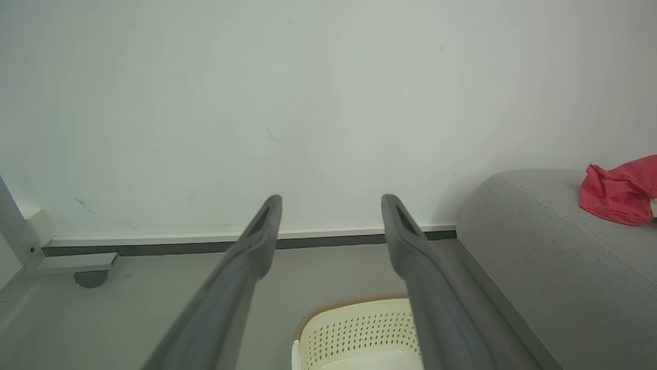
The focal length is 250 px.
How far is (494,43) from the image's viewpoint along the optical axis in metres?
0.582

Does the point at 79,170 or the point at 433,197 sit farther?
the point at 433,197

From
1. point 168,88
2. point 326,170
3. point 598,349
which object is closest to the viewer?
point 598,349

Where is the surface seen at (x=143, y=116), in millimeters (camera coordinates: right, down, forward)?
(-389, -169, 513)

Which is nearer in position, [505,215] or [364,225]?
[505,215]

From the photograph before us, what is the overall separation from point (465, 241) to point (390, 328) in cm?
33.6

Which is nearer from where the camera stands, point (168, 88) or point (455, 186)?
point (168, 88)

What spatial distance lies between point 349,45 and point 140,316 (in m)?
0.743

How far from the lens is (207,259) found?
0.690 meters

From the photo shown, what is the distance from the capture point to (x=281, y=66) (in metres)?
0.521

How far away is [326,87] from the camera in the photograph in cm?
56.0

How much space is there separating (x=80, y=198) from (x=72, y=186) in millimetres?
32

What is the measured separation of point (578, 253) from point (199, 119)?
788 mm

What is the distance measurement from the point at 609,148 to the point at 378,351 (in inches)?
40.96

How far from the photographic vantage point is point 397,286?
2.265 ft

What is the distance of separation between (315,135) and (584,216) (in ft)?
1.901

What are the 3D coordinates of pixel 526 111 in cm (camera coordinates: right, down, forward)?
(55.7, -24.4, 68.9)

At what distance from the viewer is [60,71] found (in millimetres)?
441

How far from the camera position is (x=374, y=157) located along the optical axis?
670 millimetres

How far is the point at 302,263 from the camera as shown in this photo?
2.384ft

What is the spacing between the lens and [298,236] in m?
0.739

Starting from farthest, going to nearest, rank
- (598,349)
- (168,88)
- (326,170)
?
(326,170)
(168,88)
(598,349)

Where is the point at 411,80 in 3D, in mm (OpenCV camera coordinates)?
(195, -277, 589)
